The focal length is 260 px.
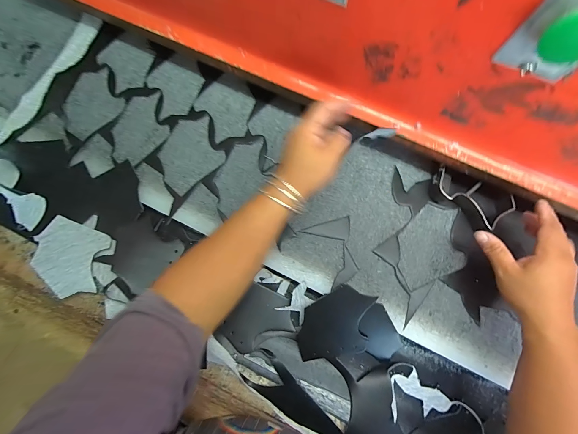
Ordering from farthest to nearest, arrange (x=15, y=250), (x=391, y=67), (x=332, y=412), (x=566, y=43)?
1. (x=15, y=250)
2. (x=332, y=412)
3. (x=391, y=67)
4. (x=566, y=43)

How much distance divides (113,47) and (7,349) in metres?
1.505

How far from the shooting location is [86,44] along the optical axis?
1.608 feet

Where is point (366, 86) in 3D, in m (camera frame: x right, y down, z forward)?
(0.105, -0.177, 0.357)

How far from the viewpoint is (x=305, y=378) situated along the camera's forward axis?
1.275ft

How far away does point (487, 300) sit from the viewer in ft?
1.283

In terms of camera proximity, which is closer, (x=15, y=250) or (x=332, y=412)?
(x=332, y=412)

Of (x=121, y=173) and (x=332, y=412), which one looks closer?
(x=332, y=412)

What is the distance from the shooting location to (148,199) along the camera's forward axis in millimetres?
426

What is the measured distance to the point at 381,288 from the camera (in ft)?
1.304

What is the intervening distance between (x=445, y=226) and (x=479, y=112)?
17.5 centimetres

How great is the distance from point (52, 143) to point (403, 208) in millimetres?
576

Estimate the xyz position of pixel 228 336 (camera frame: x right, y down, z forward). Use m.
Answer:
(-0.091, 0.179, 0.395)

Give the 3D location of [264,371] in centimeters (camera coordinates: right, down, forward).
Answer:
(-3.6, 22.6, 38.5)

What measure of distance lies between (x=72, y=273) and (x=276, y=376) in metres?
0.344

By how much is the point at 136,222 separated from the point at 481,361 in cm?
56.5

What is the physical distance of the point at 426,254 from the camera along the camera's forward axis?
40.8 cm

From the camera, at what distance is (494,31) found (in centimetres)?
23.2

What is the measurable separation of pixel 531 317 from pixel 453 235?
0.464 ft

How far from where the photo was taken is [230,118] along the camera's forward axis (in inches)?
18.07

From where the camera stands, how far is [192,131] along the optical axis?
45.1cm

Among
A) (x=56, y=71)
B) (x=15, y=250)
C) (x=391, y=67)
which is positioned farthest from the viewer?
(x=56, y=71)

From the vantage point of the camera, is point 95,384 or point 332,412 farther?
point 332,412
